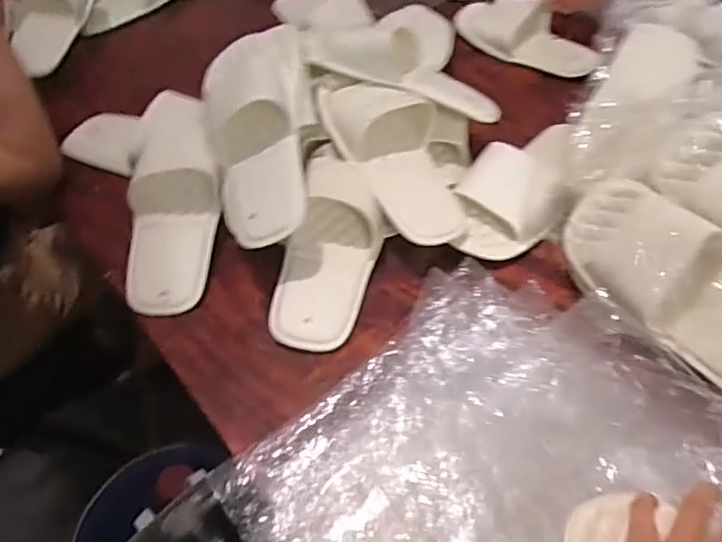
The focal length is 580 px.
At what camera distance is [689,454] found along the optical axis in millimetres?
469

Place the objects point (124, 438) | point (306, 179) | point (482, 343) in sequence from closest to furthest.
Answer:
point (482, 343) → point (306, 179) → point (124, 438)

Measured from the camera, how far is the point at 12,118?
66.2cm

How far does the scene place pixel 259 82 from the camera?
0.612 metres

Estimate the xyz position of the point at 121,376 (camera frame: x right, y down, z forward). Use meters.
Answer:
(-0.489, 0.216, 1.196)

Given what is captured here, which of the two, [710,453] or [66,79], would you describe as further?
[66,79]

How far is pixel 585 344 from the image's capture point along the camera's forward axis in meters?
0.512

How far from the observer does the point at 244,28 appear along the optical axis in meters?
1.027

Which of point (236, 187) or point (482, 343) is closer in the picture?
point (482, 343)

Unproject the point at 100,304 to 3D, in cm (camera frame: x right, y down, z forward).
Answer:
(-47.3, 6.2, 106.2)

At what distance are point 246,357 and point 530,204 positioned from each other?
33.1 centimetres

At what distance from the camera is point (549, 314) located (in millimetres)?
527

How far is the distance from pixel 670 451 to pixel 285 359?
338 mm

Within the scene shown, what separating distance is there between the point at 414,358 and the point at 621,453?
0.598ft

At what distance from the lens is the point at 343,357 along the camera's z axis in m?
0.562

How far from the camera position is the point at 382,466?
46.6 centimetres

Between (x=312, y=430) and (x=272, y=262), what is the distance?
8.09 inches

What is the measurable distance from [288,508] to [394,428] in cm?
10.5

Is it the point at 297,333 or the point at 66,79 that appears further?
the point at 66,79

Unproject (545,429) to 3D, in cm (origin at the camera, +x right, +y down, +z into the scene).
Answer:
(15.2, 13.1, 48.3)

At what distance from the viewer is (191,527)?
980 millimetres

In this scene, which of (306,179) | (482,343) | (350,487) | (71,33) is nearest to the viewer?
(350,487)

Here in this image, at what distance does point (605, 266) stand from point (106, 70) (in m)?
0.814
